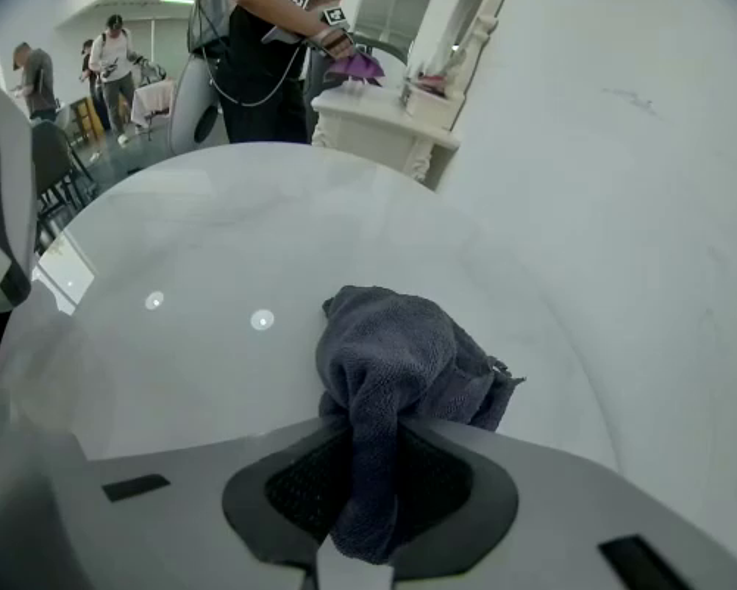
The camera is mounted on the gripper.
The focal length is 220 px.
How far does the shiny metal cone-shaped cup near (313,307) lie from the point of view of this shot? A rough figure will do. shiny metal cone-shaped cup not found
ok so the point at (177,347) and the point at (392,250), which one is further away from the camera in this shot the point at (392,250)
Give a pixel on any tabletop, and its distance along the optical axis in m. (202,231), 0.17m
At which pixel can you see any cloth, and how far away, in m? (400,356), 0.10m
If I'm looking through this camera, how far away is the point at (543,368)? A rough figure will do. 0.16m
